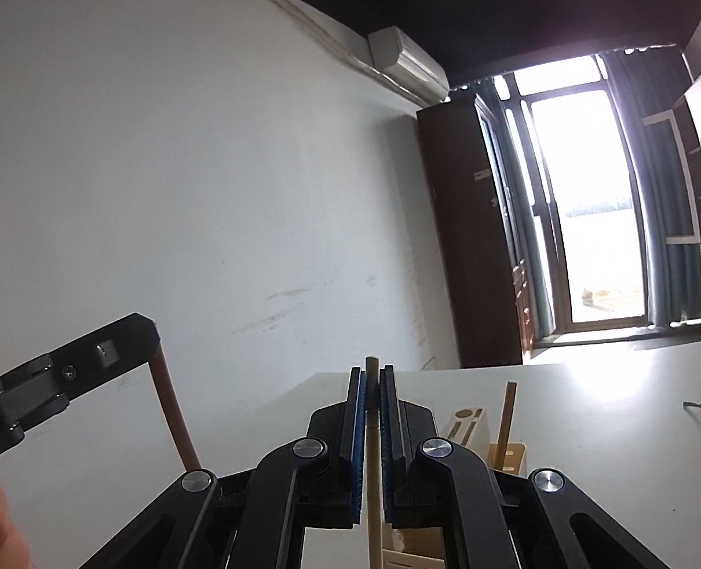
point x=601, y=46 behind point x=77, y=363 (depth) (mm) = 1787
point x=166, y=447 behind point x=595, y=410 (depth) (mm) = 254
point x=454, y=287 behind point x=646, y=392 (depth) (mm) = 1819
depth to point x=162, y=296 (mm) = 806
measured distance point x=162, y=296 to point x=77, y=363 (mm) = 813
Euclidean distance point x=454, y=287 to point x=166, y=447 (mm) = 1959
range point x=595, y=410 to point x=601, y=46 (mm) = 3054
